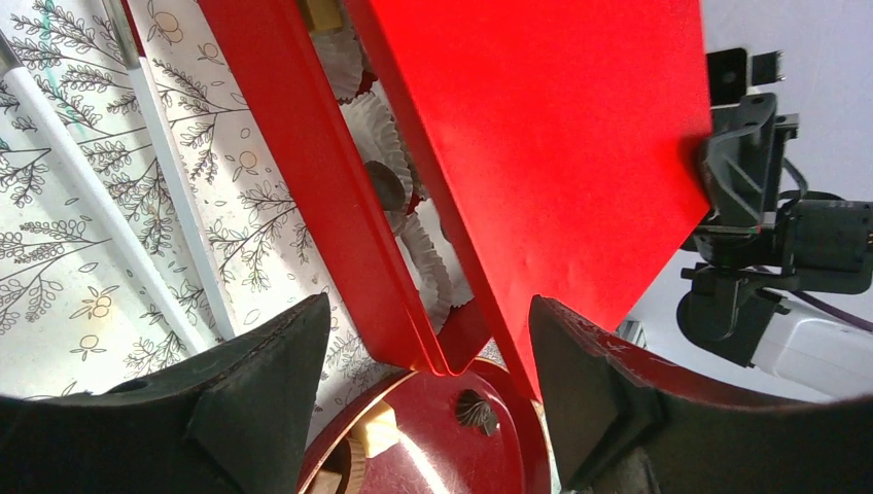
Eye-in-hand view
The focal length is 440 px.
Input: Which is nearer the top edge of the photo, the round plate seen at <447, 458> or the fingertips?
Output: The fingertips.
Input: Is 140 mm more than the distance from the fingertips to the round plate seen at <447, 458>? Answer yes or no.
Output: No.
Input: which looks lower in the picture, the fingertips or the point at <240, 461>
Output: The point at <240, 461>.
